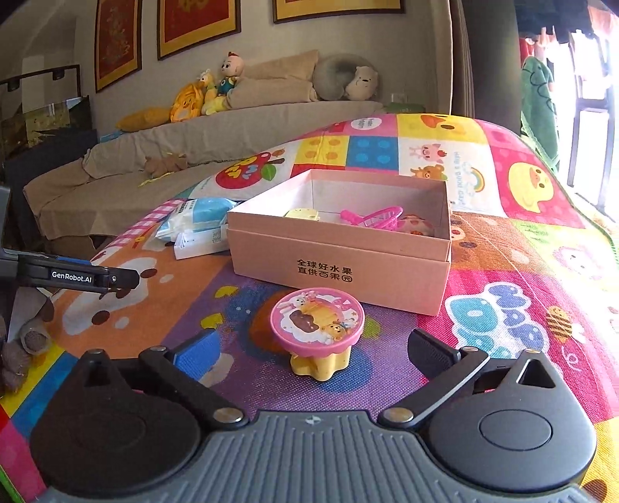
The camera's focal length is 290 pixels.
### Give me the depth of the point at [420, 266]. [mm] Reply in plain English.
Along the camera's viewing axis, the point at [420, 266] is 203 mm out.

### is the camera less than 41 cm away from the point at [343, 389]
yes

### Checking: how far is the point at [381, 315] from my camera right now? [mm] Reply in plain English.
From the lens, the point at [381, 315] is about 228 mm away.

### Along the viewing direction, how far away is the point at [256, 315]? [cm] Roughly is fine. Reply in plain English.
The point at [256, 315] has a depth from the camera of 24 cm.

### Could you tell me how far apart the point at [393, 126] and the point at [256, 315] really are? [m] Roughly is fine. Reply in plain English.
Measured point to point, the point at [393, 126] and the point at [256, 315] are 0.52 m apart.

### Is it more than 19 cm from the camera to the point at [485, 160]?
yes

